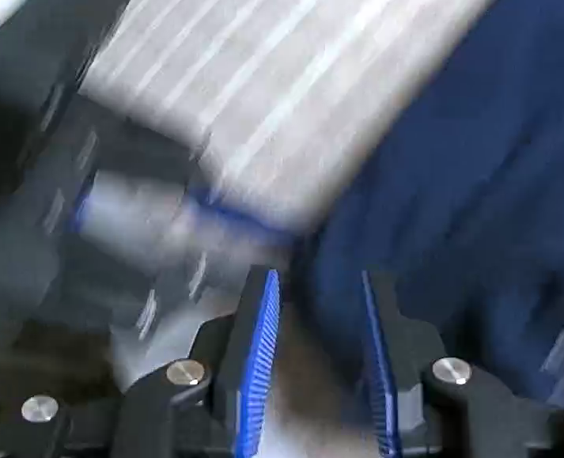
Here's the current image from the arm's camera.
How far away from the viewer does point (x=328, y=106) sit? 25.1 cm
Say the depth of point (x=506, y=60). 19.5 cm
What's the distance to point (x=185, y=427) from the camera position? 7.3 cm
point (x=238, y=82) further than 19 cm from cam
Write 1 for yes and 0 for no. 1
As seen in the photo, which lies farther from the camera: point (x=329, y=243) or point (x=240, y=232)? Point (x=240, y=232)
